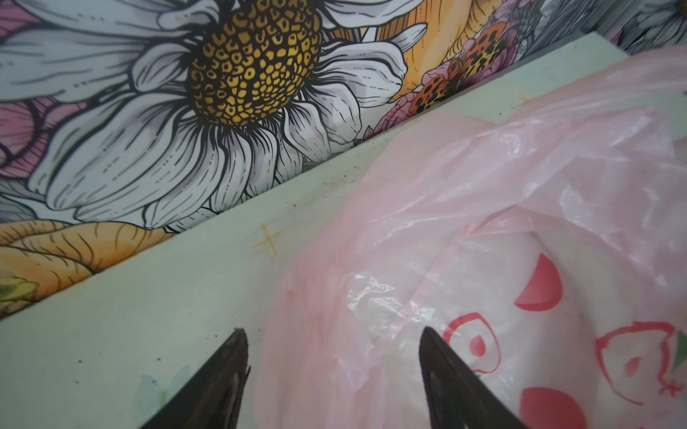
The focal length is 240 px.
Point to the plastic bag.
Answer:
(484,222)

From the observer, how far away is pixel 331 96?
0.749 feet

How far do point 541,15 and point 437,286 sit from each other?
0.363 meters

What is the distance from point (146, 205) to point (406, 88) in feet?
0.950

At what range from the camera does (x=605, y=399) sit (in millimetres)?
201

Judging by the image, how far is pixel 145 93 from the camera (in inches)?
5.74

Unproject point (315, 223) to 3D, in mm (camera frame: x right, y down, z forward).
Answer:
(-21, 17, 260)

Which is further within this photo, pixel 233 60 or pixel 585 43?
pixel 585 43

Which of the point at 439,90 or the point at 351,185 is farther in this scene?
the point at 439,90

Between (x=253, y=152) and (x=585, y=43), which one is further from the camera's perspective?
(x=585, y=43)

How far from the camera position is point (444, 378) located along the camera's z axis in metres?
0.073

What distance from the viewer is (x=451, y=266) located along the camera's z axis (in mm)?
243

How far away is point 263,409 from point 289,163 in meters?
0.216

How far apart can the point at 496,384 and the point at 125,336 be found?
1.081 feet

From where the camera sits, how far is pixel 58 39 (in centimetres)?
11.1

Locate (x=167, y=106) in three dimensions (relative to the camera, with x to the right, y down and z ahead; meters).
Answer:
(-0.110, -0.062, 0.159)

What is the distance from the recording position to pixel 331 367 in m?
0.210

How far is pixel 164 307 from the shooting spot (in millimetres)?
228
